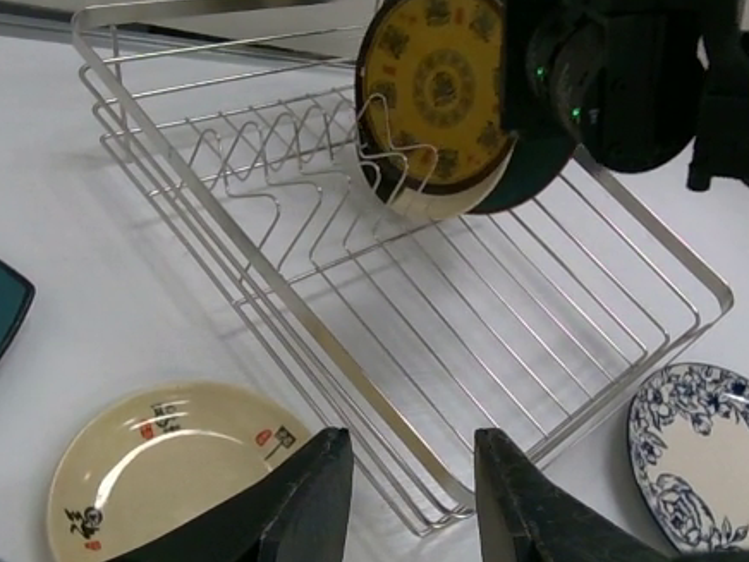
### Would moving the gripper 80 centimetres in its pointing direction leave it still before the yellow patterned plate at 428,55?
no

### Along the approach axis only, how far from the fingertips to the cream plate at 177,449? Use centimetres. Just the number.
12.6

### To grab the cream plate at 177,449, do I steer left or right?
left

